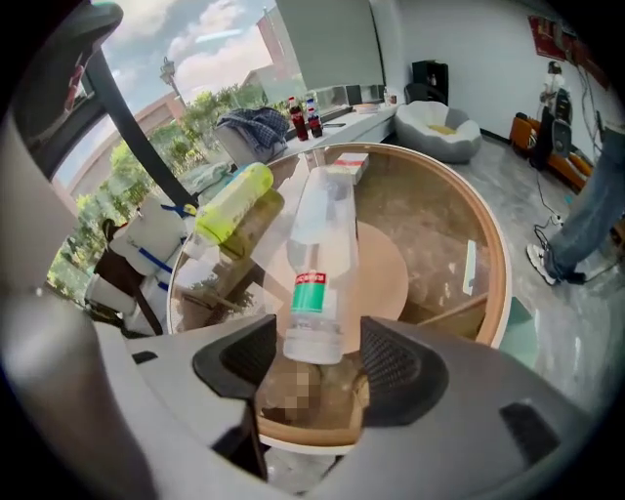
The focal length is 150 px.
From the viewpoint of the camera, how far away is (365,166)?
0.26m

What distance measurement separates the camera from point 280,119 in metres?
0.51

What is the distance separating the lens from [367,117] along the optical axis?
84.3 cm

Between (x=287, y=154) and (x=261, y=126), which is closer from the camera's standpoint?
(x=261, y=126)

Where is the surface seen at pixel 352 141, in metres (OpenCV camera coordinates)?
(0.226, -0.688, 0.826)

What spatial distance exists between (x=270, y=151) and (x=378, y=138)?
3.634 ft

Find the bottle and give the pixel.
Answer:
(316,253)

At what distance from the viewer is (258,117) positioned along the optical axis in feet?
1.51

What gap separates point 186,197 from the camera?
0.50 metres

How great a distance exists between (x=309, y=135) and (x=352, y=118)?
44.4cm

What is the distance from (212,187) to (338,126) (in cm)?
81.1

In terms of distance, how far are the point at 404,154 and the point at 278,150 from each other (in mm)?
548

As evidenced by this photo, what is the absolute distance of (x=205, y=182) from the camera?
1.419 feet

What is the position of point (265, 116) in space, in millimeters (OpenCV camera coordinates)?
(-214, -535, 470)

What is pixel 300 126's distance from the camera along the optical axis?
2.105 feet

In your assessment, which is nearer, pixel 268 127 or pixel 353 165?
pixel 353 165

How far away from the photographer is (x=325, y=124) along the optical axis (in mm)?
845

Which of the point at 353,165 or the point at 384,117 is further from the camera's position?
the point at 384,117
